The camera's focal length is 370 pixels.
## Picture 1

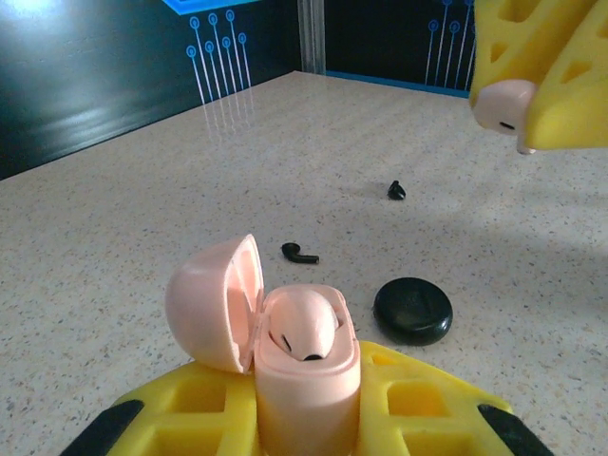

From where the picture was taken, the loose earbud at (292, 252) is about 30 cm away.
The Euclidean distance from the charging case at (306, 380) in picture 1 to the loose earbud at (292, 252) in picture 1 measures 24 cm.
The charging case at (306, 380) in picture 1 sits 6 cm from the camera.
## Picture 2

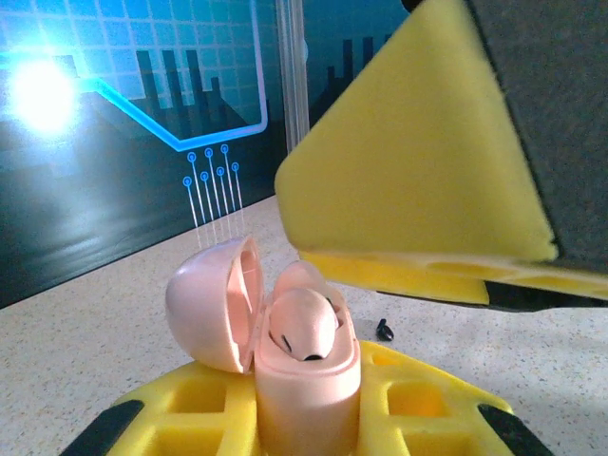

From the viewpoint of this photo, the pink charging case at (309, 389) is 6 cm away.
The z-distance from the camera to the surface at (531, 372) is 32 cm.
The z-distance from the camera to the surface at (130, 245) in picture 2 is 59 cm.
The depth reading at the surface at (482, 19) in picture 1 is 11 cm.
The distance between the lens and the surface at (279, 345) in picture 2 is 7 cm.
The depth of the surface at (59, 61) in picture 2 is 47 cm.
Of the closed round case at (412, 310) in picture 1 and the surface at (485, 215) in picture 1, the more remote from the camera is the surface at (485, 215) in picture 1.
